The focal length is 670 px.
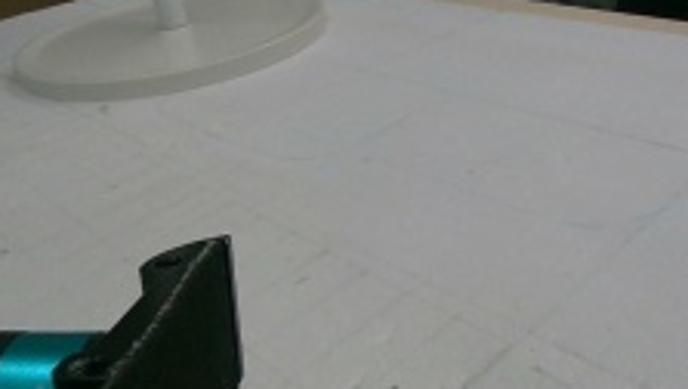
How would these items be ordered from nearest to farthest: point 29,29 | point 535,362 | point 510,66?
1. point 535,362
2. point 510,66
3. point 29,29

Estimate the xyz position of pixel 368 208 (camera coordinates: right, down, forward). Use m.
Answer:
(0.010, 0.006, 0.256)

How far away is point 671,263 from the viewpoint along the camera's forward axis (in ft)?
0.66

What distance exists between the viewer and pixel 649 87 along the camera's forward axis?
1.041ft

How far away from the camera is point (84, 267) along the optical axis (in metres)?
0.25

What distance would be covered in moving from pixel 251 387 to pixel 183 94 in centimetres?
25.1

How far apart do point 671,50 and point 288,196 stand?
0.752 feet

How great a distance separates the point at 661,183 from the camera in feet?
0.79

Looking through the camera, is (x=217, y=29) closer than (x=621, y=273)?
No

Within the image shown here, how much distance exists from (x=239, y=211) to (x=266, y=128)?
0.08 metres

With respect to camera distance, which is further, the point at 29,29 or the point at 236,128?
the point at 29,29

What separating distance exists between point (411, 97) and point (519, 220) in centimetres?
12.9

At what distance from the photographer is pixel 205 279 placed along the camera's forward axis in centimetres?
9.7

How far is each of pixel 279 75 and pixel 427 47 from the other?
0.09 meters

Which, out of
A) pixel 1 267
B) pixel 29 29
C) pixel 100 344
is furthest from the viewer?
pixel 29 29

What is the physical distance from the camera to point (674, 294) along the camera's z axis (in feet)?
0.61

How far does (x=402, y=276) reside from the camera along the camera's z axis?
0.21 m

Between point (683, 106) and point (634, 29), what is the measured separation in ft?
0.38

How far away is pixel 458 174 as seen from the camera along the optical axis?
270 mm

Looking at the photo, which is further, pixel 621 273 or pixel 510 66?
pixel 510 66

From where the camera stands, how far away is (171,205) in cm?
28.2

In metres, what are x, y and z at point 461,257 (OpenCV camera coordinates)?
(0.039, 0.021, 0.219)

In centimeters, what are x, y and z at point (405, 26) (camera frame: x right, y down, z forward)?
(4.2, -11.2, 45.8)
